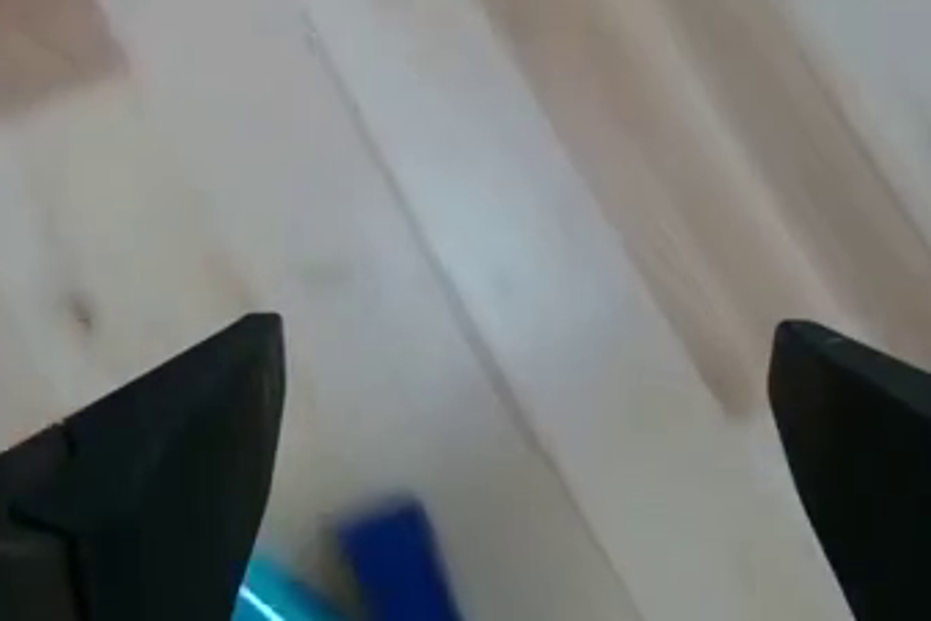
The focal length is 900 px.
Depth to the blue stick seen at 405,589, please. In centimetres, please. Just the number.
16.3
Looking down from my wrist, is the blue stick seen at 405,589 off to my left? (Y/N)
Y
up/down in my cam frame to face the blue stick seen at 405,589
down
